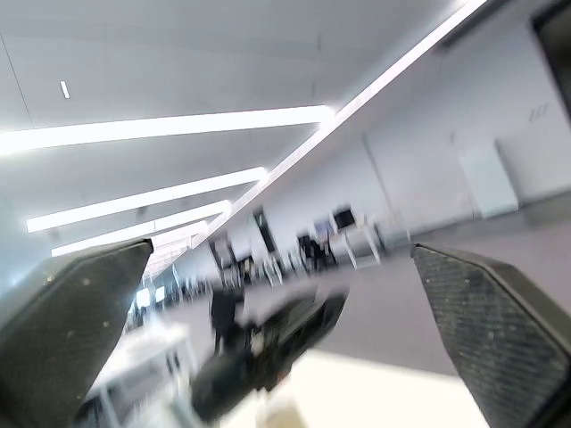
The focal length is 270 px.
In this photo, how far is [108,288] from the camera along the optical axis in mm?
77

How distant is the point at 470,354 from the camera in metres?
0.073

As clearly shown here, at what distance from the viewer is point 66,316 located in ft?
0.220

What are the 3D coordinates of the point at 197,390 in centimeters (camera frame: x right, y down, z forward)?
(-7.2, 13.4, 22.2)

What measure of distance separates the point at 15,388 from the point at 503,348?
4.30 inches

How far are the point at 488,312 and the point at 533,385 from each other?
0.016 m

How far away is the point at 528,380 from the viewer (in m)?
0.057

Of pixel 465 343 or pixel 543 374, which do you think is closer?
pixel 543 374

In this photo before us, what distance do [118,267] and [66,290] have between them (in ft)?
0.047

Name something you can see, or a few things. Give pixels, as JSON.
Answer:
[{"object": "ceiling", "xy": [178, 53]}]

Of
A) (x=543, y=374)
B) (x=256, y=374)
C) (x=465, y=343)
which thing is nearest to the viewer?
(x=543, y=374)

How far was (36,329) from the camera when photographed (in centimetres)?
6.1

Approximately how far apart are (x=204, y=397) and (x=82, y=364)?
0.181m

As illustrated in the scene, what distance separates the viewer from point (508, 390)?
0.062m

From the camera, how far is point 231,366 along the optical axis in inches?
8.81

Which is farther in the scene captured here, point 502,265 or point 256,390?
point 256,390

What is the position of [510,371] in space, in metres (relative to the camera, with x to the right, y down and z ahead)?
(0.051, 0.033, 0.061)

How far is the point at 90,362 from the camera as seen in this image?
0.242 ft
